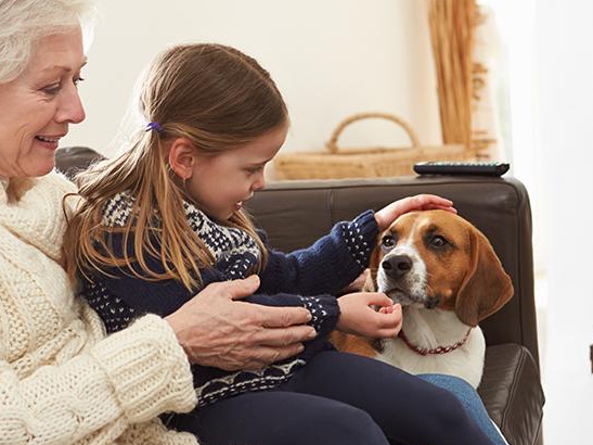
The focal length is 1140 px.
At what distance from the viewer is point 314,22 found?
13.6 feet

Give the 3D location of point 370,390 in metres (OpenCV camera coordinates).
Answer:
(0.10, 0.22, 1.51)

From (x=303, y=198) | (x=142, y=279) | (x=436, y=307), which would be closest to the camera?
(x=142, y=279)

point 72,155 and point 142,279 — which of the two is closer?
point 142,279

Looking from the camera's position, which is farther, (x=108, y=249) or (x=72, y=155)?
(x=72, y=155)

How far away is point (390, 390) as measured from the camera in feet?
4.92

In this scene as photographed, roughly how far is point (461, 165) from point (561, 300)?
0.96 metres

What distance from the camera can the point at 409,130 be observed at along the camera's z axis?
3.96 m

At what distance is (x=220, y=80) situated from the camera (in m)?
1.53

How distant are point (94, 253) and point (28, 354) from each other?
0.49 ft

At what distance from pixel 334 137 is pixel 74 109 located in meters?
2.60

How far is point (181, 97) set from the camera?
1530 millimetres

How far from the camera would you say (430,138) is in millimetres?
5038

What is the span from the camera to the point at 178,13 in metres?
3.35

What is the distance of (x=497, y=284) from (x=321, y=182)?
20.0 inches

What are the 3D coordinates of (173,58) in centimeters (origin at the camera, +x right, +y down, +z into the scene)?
(-17, -23, 156)

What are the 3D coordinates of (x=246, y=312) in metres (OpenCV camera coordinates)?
(-0.06, 0.11, 1.43)

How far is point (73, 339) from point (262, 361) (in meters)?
0.24

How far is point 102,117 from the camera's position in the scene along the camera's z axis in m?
3.03

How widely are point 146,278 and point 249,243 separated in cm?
21

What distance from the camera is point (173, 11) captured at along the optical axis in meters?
3.32

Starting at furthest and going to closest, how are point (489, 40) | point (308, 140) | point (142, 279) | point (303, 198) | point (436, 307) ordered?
point (489, 40), point (308, 140), point (303, 198), point (436, 307), point (142, 279)
